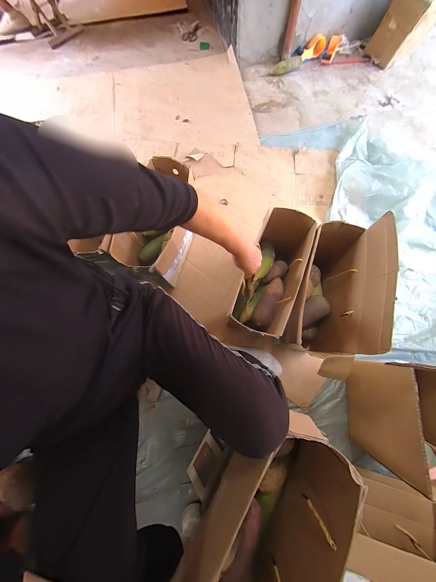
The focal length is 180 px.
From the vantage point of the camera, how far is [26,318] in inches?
6.31

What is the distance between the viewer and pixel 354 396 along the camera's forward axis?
619mm

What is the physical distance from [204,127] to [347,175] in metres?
0.81

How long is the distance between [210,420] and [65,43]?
2569 mm

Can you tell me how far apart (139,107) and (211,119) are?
17.88 inches

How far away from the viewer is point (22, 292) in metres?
0.15

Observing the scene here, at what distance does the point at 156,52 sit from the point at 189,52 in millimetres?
247

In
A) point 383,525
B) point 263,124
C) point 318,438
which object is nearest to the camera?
point 318,438

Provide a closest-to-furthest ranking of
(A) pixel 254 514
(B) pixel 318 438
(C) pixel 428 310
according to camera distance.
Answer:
(B) pixel 318 438
(A) pixel 254 514
(C) pixel 428 310

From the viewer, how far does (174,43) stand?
1346 mm

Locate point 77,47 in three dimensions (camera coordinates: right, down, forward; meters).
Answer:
(-1.094, -1.889, 1.426)

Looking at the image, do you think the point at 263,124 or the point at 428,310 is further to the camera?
the point at 263,124

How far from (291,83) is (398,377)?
1622mm

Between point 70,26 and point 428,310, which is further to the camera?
point 70,26

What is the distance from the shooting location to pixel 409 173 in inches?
31.14

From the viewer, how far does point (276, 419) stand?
0.875ft

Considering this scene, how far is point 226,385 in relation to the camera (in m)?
0.31

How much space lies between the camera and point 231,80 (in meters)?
1.17

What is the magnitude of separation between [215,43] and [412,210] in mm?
1810

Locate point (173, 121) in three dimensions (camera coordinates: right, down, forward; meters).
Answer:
(-0.259, -0.996, 1.077)

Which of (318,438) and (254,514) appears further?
(254,514)

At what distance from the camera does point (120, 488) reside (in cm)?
34.9

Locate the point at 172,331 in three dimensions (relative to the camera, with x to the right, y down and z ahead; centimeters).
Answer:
(-8.6, 7.7, 34.8)
